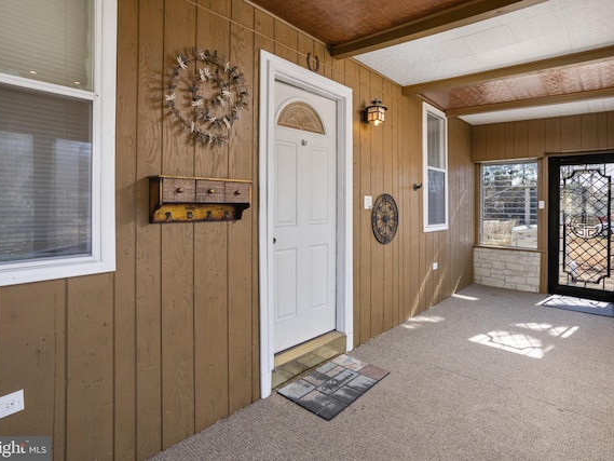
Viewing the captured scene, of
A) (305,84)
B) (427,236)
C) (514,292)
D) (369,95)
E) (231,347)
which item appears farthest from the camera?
(514,292)

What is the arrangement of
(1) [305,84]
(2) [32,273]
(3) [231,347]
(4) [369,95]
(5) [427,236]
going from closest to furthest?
(2) [32,273] → (3) [231,347] → (1) [305,84] → (4) [369,95] → (5) [427,236]

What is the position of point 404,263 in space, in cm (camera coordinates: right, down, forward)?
(106, 37, 402)

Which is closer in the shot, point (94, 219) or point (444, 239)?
point (94, 219)

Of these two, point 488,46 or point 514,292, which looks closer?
point 488,46

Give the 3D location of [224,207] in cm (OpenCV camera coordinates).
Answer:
(-49, -14, 223)

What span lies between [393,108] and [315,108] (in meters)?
1.18

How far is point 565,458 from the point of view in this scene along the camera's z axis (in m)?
1.87

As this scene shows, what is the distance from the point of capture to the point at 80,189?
1.72 m

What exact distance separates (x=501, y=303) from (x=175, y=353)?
4.20 m

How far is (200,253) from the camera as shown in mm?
2147

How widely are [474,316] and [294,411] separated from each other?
2.74 metres

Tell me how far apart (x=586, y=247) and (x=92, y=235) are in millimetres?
5770

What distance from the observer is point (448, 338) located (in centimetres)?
355

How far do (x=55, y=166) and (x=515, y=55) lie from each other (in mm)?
3391

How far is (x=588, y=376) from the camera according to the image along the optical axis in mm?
2740

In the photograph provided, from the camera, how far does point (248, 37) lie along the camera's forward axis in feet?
7.72

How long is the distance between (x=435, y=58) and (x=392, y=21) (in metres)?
0.87

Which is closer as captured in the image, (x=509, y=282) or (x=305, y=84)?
(x=305, y=84)

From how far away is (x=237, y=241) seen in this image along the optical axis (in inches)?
91.9

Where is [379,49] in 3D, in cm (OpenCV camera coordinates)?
(54, -135, 275)

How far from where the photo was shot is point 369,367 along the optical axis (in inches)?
115

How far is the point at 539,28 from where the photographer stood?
259 centimetres
